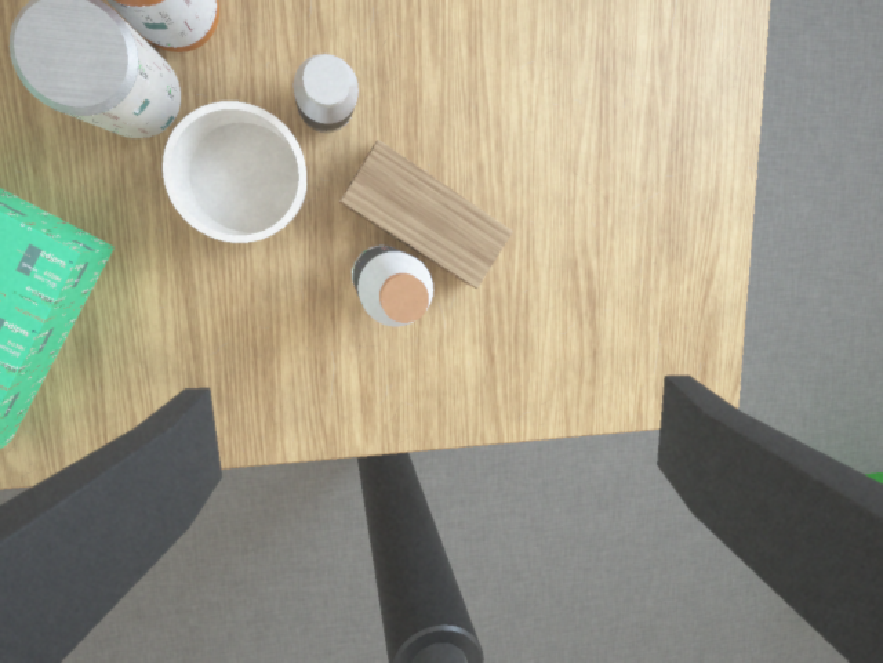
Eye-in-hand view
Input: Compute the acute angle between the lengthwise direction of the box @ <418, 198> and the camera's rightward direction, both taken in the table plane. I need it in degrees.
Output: 33
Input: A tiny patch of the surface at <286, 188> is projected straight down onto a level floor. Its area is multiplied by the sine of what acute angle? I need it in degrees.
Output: 90
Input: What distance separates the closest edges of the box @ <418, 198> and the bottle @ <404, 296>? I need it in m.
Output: 0.007
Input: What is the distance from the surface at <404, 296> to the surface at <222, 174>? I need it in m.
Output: 0.206
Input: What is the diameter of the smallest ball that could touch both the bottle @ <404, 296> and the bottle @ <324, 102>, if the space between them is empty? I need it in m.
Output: 0.095
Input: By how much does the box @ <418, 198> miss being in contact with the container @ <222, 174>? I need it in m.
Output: 0.026
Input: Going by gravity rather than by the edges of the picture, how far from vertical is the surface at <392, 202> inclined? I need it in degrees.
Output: 90
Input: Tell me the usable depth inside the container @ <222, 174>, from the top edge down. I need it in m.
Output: 0.059
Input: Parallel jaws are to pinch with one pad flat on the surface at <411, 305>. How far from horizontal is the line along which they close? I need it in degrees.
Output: 90
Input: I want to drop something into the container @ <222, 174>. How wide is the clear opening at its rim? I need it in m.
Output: 0.085
